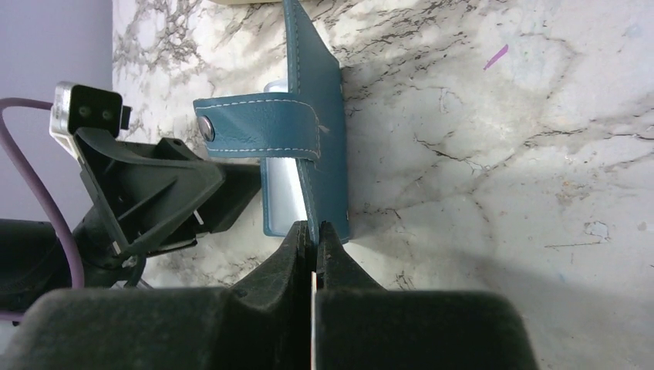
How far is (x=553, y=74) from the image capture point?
0.408ft

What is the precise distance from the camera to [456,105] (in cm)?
15.1

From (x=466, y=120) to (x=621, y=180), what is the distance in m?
0.06

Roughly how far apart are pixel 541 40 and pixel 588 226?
7.1cm

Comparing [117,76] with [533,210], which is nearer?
[533,210]

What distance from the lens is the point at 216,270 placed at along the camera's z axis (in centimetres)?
32.0

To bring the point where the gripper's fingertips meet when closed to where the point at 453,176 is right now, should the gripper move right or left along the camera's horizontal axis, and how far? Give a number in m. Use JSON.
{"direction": "right", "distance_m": 0.062}

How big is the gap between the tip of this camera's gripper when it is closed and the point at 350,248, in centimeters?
5.4

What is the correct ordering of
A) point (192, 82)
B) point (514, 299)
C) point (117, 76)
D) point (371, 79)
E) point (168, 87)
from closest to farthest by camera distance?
point (514, 299)
point (371, 79)
point (192, 82)
point (168, 87)
point (117, 76)

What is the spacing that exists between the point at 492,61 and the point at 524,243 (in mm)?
76

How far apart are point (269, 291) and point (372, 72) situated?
0.14 meters

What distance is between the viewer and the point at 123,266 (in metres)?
0.28

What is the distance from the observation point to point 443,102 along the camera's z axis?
0.510 feet

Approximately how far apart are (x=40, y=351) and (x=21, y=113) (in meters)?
0.73

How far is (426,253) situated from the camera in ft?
0.53

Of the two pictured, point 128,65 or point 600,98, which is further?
point 128,65

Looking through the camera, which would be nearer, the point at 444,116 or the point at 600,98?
the point at 600,98

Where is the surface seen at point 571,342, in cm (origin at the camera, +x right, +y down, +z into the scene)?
(8.9, 5.7, 12.2)

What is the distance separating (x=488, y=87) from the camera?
0.462ft

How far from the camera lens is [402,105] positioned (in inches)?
6.74

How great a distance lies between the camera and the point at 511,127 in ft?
0.44

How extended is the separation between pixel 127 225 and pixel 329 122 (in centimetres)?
15.4

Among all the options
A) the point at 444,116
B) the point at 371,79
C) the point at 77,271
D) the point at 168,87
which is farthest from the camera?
the point at 168,87

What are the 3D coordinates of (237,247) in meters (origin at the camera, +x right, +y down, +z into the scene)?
(-0.079, 0.053, 0.290)

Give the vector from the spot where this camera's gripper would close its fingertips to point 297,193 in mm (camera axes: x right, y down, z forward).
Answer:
(-13, -15, 48)

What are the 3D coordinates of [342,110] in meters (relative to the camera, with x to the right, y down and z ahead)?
(0.008, -0.045, 0.199)

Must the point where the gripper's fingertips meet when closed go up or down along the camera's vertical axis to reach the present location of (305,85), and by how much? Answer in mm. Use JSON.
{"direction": "up", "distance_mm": 61}
